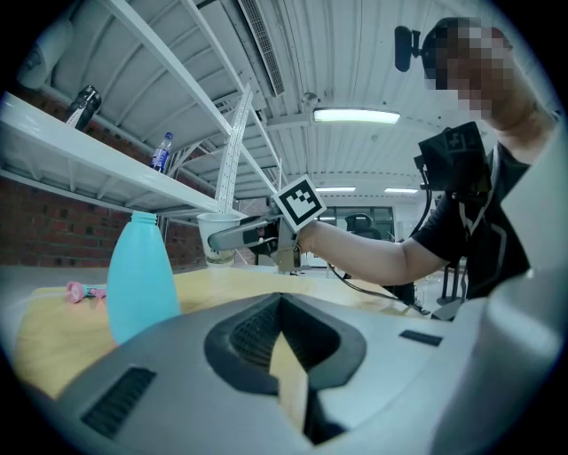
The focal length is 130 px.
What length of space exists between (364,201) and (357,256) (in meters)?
5.257

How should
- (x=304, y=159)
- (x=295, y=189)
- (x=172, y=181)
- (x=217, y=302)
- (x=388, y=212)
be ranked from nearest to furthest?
1. (x=295, y=189)
2. (x=217, y=302)
3. (x=172, y=181)
4. (x=304, y=159)
5. (x=388, y=212)

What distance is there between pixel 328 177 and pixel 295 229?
390.4cm

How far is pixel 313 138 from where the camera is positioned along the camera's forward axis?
2.318 m

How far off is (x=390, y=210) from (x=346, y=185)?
226.4 cm

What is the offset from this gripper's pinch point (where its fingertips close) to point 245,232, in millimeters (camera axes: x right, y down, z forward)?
(-69, -45, 94)

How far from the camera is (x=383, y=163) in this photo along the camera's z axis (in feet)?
9.142

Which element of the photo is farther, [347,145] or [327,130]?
[347,145]

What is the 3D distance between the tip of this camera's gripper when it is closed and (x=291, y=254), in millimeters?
116

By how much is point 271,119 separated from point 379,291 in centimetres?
254.3

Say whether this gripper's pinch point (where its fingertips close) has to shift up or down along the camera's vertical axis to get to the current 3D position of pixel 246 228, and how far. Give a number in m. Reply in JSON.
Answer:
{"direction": "up", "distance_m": 0.051}

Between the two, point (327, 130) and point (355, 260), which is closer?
point (355, 260)

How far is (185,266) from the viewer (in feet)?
3.236

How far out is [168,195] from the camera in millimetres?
318

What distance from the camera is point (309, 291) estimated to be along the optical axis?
0.336 m

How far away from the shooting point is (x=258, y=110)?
56.77 inches

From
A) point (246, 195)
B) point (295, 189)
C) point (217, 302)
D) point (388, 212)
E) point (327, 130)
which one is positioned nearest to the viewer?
point (295, 189)

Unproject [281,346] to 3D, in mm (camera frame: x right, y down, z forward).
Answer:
(-3, 146, 132)

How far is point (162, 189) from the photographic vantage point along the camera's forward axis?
294mm

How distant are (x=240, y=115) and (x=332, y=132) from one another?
217.4cm

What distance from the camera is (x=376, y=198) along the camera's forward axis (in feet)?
14.541

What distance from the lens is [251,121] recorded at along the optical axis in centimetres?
92.7

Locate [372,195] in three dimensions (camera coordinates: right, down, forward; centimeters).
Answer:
(331.3, -117.4, 446.2)

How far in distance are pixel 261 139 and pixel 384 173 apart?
384.6 cm

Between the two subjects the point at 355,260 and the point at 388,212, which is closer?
the point at 355,260

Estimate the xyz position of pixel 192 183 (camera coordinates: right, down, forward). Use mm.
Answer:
(-848, -400, 1056)

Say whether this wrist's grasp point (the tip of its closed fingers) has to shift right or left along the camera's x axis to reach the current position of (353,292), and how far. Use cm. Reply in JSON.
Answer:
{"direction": "right", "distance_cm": 17.4}
